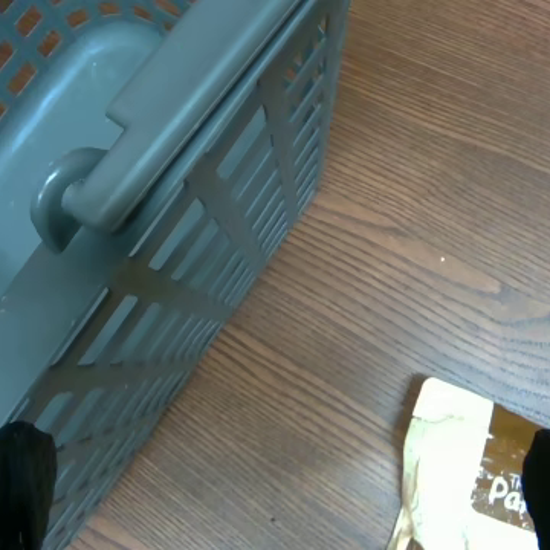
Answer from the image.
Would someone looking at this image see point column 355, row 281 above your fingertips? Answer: Yes.
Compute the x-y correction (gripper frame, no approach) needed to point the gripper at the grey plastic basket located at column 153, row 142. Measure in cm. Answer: Move 2.8 centimetres left and 5.0 centimetres up.
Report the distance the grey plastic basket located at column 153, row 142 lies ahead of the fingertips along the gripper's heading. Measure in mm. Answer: 41 millimetres more.
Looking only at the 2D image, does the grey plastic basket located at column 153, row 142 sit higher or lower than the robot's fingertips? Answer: The grey plastic basket located at column 153, row 142 is higher in the 2D image.
